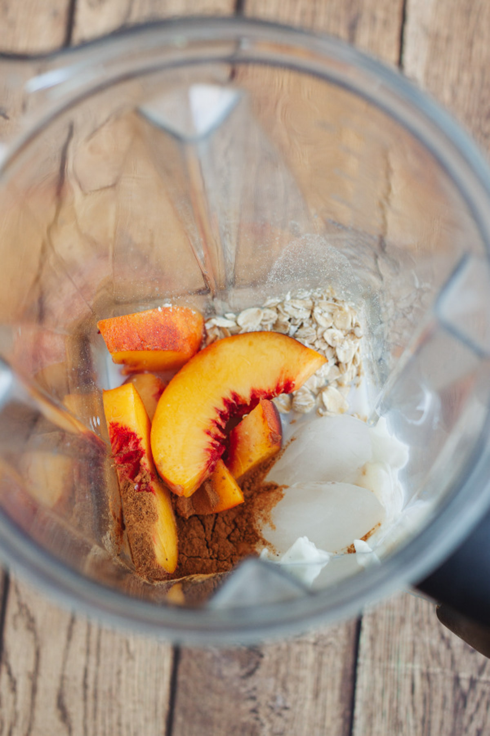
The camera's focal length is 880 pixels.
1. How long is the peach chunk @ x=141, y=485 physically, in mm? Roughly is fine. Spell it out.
sixty millimetres
